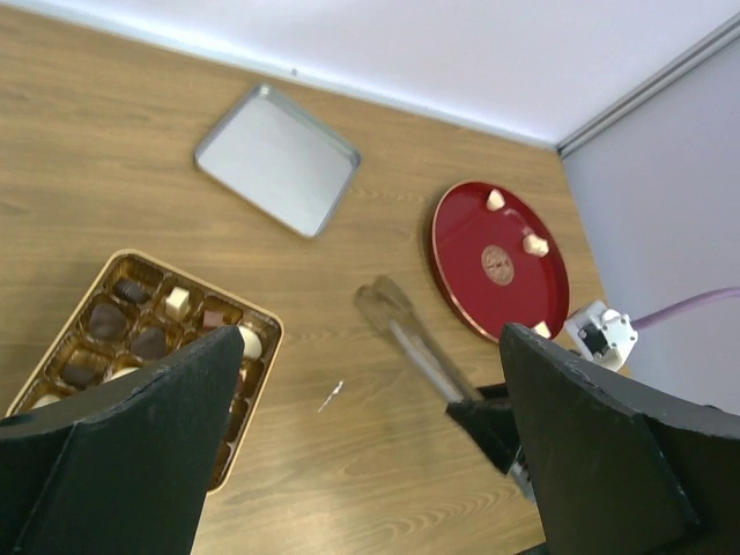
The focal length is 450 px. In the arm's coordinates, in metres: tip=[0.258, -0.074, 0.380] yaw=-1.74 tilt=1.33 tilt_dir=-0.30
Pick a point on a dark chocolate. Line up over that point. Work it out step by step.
Dark chocolate: pixel (106, 324)
Going straight down, the gripper lands at: (196, 432)
Gap right in the image ≈ -0.098 m
Gap up in the image ≈ 0.090 m
Image right, in the arm's axes = (cos(yaw), sin(yaw)) = (cos(-1.74), sin(-1.74)) = (-0.168, -0.986)
Image up, in the arm's axes = (-sin(yaw), cos(yaw)) = (0.986, -0.168)
Move = gap right × image right + gap up × image up = -0.098 × (-0.168, -0.986) + 0.090 × (0.986, -0.168) = (0.105, 0.082) m
New position = tip + move = (0.258, -0.074) + (0.105, 0.082) = (0.363, 0.008) m
Length of the move = √(0.105² + 0.082²) = 0.133 m
Lined up to begin with (within 0.02 m)? 0.133 ≥ 0.02, so no
